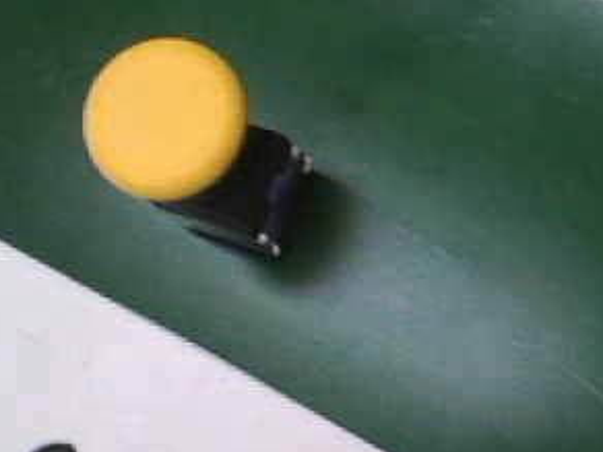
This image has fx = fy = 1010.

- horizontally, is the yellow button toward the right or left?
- left
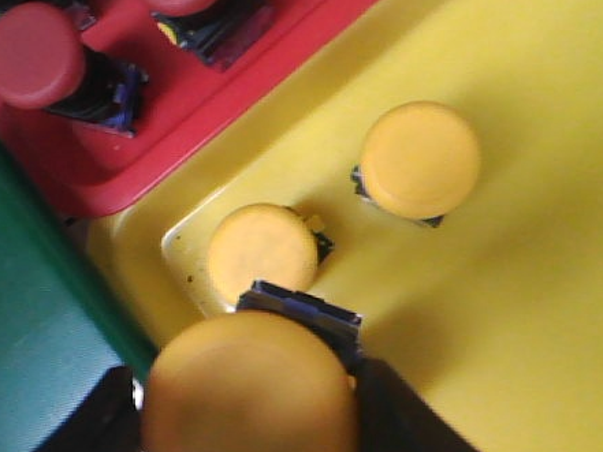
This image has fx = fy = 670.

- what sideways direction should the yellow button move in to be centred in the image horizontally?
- left
